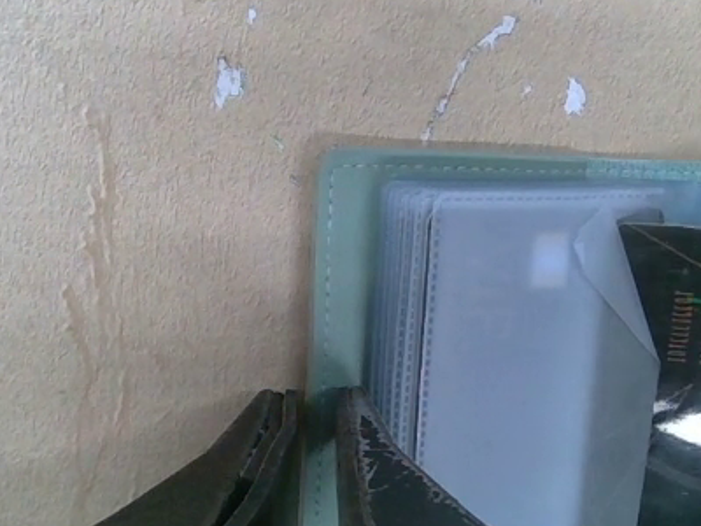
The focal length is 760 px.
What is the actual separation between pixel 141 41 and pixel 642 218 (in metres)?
0.104

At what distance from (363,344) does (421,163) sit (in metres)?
0.038

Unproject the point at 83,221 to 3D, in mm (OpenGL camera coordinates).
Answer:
(-48, 7, -135)

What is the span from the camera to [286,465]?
120mm

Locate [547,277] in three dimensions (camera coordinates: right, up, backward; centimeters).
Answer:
(4.0, -0.3, -15.2)

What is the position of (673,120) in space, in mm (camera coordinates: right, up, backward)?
(70, 31, -163)

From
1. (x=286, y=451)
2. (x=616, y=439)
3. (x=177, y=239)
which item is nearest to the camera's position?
(x=286, y=451)

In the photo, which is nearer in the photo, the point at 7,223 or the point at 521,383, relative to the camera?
the point at 7,223

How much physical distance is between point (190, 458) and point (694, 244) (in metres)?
0.110

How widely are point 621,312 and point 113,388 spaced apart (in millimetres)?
103

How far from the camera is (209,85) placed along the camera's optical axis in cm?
13.6

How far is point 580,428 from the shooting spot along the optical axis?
16.1 cm

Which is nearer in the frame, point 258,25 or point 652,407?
point 258,25

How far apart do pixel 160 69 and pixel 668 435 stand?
12.6cm

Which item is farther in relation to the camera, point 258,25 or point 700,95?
point 700,95

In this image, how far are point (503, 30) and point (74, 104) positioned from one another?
0.082 meters

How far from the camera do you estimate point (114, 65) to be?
13.1cm

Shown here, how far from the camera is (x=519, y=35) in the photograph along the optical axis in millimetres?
150

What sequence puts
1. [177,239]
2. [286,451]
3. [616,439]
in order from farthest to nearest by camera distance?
1. [616,439]
2. [177,239]
3. [286,451]

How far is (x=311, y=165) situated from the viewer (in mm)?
144

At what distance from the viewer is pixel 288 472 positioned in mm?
126

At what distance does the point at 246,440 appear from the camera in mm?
108

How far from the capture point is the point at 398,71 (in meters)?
0.145
